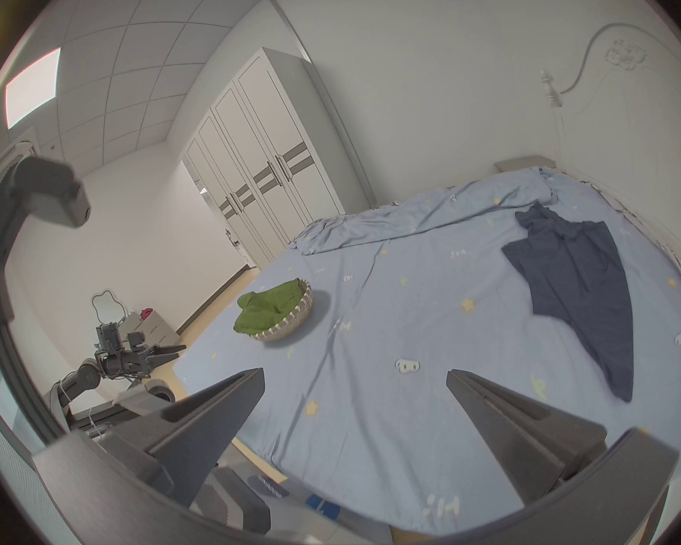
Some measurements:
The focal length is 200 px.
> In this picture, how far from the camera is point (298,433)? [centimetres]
33.2 cm
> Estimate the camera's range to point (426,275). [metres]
0.570 m
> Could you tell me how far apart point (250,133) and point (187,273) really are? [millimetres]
2613 mm
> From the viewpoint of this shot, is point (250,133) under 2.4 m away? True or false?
True
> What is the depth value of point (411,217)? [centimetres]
87.2 cm
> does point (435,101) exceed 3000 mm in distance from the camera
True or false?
False
